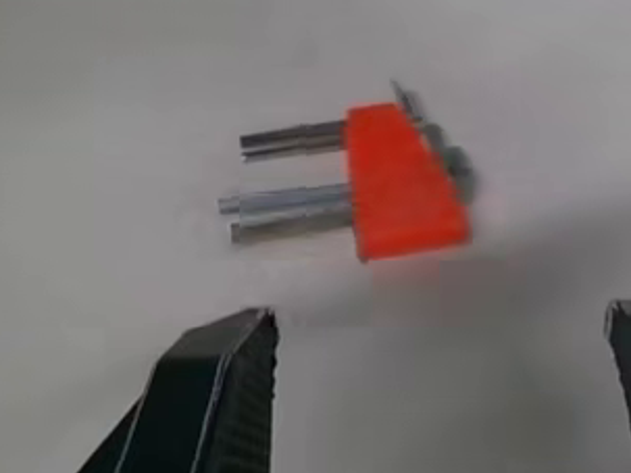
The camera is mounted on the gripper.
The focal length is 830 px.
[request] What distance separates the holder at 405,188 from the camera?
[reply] About 22.0 cm
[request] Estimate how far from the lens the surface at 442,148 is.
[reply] About 23.1 cm
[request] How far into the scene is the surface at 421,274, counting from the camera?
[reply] About 20.7 cm
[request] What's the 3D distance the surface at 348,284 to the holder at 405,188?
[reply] About 3.3 cm
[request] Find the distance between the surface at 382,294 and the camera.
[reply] About 20.2 cm
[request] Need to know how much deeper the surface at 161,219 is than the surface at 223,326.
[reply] About 12.5 cm
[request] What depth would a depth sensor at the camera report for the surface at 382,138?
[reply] About 22.9 cm
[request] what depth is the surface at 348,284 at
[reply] About 20.4 cm
